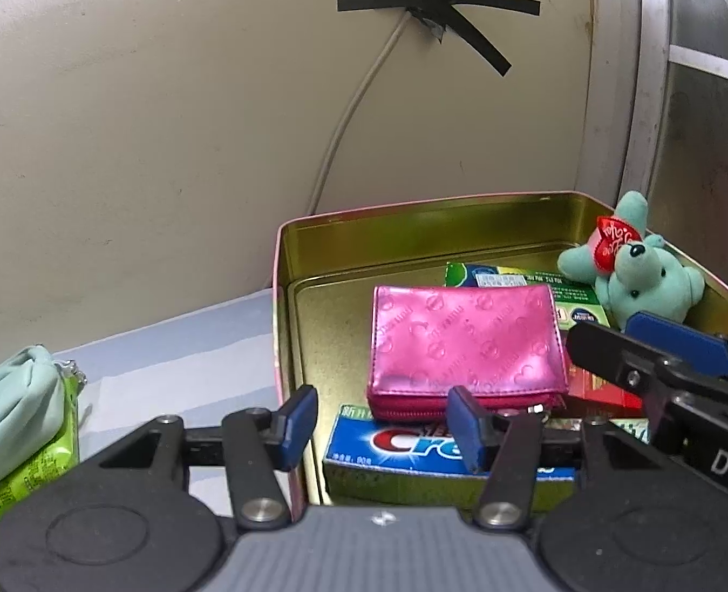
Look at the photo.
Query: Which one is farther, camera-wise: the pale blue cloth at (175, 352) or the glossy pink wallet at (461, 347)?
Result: the pale blue cloth
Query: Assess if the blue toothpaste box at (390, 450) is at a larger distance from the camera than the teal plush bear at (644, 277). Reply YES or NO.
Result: NO
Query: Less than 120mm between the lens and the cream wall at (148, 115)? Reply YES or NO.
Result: NO
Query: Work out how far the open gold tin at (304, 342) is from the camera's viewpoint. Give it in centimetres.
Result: about 29.9cm
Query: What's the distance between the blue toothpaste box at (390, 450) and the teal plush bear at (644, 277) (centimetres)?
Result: about 21.0cm
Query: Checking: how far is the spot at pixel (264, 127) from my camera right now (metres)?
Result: about 0.302m
